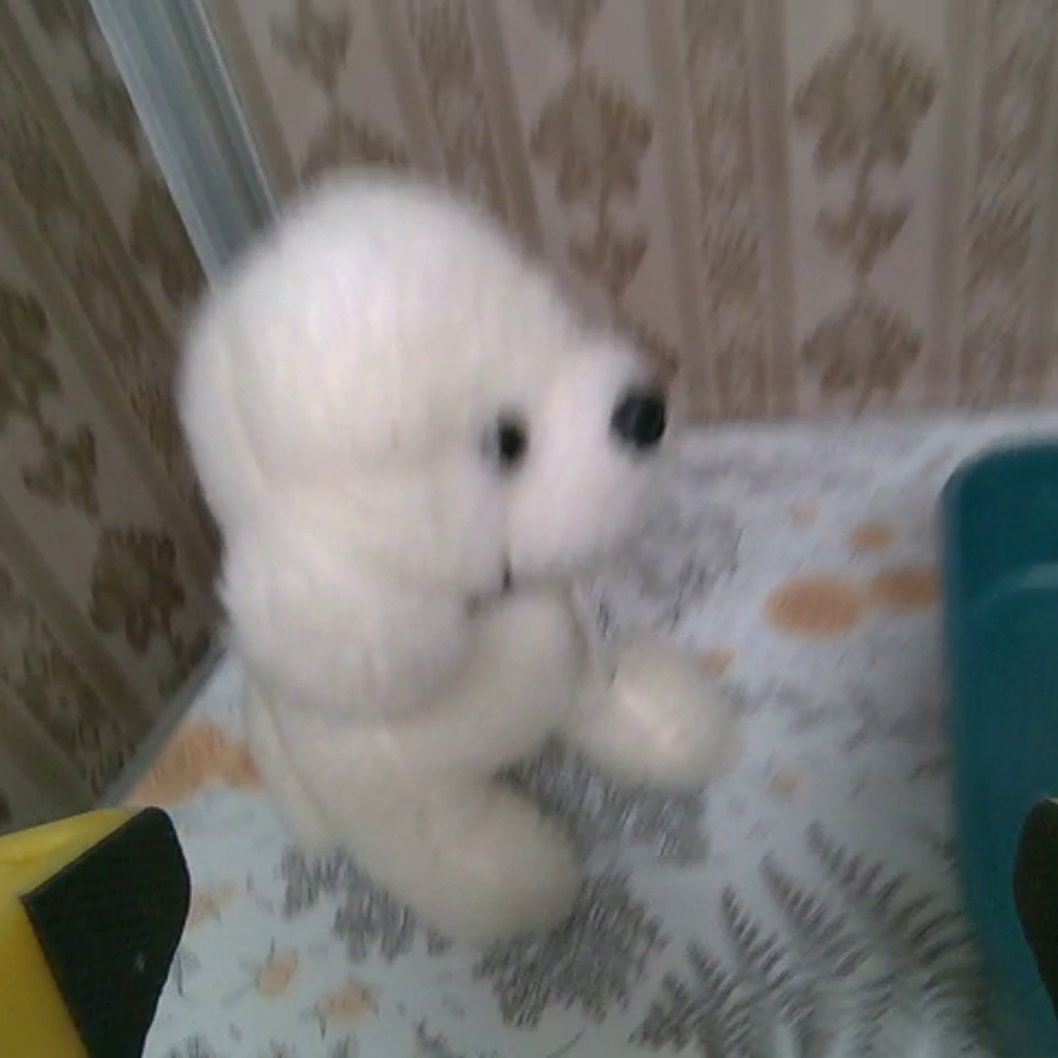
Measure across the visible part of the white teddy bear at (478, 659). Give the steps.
Physical span ≈ 21.8 cm
Opposite edges: (373, 175), (536, 927)
Span in the image = √((536 − 373)² + (927 − 175)²) = 769 px
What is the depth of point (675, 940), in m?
0.26
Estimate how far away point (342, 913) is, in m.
0.29
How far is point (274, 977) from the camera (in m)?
0.28
